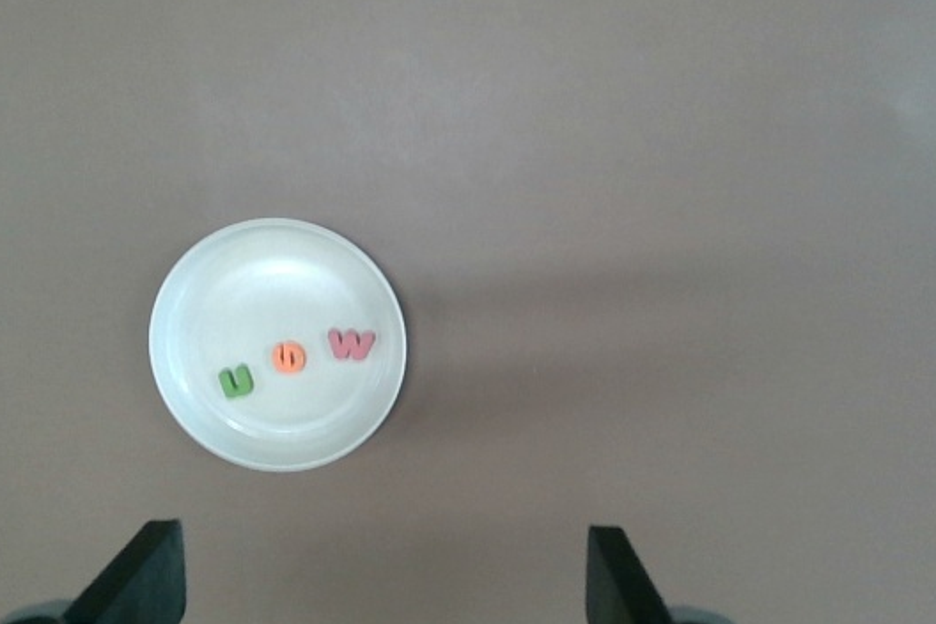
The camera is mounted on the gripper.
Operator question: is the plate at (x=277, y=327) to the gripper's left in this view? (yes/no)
yes

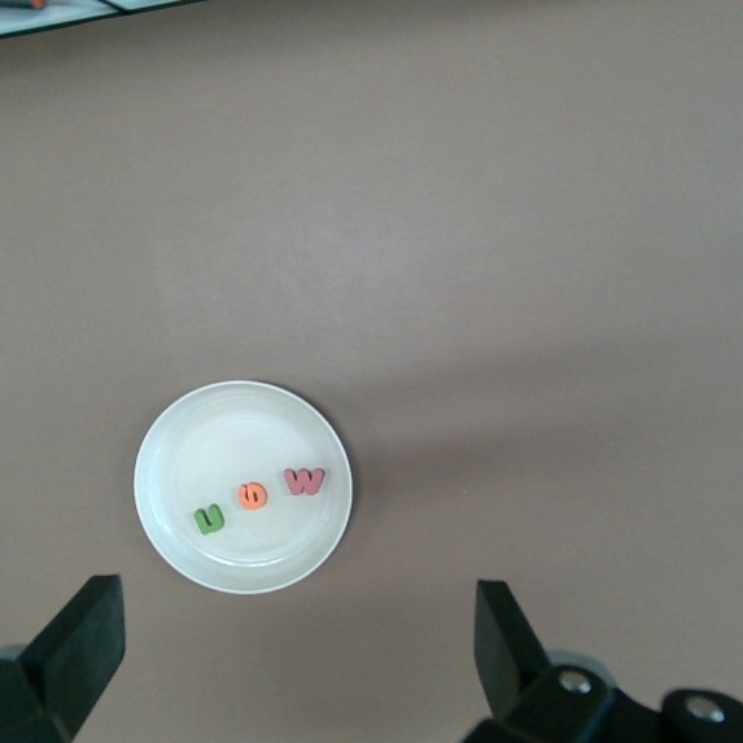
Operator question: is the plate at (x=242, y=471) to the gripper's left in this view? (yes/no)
yes

